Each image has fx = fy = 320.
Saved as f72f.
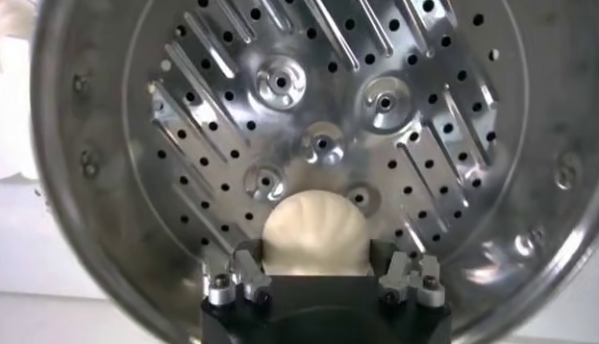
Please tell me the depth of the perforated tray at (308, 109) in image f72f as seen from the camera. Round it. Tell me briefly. 8 in from the camera.
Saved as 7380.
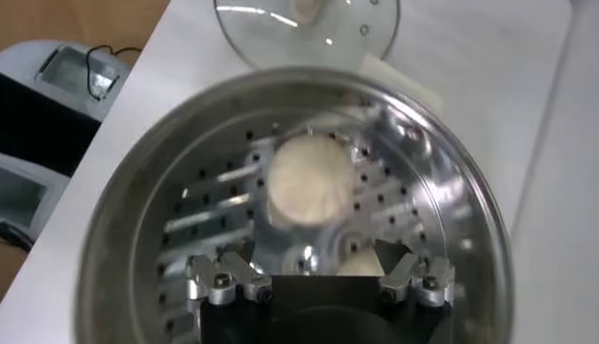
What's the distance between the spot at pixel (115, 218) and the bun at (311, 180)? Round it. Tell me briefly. Just about 6 in.
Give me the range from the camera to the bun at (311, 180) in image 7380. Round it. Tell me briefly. About 10 in.
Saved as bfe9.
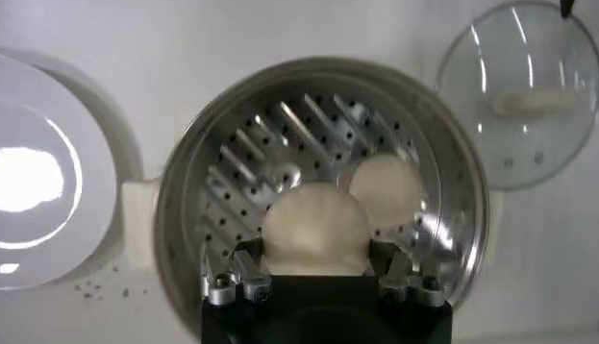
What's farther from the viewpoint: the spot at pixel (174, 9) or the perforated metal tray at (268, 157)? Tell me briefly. The spot at pixel (174, 9), by depth.
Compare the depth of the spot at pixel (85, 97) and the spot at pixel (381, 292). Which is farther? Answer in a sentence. That's the spot at pixel (85, 97).
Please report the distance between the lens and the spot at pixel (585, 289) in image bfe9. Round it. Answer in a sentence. I'd say 23 in.
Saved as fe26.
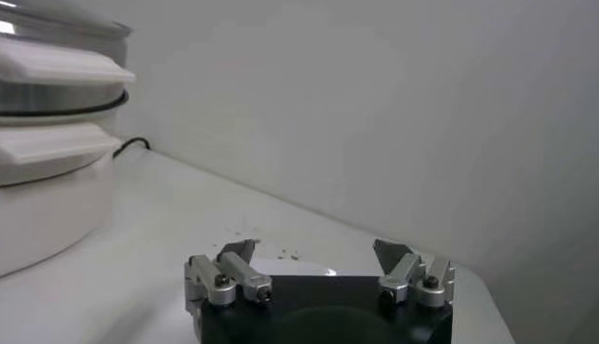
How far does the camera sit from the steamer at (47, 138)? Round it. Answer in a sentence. I'd estimate 9 in.
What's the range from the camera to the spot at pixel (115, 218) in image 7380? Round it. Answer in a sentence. That's 8 in.
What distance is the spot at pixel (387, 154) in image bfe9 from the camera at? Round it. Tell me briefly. About 13 in from the camera.
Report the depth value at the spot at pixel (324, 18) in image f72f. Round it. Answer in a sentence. It's 8 in away.
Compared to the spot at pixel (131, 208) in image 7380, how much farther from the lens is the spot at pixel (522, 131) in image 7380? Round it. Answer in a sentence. That's about 10 in.
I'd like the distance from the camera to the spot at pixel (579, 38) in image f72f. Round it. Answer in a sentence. The depth is 6 in.
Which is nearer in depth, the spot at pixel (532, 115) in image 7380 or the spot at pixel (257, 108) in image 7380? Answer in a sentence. That would be the spot at pixel (257, 108) in image 7380.
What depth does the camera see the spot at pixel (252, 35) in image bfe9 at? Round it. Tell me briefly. Close to 17 in.
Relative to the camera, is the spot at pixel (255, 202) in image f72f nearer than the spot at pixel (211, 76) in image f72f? nope
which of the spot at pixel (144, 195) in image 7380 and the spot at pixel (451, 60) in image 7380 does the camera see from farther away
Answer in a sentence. The farther one is the spot at pixel (451, 60) in image 7380.
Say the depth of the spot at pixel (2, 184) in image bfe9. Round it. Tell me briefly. 17 in, roughly.
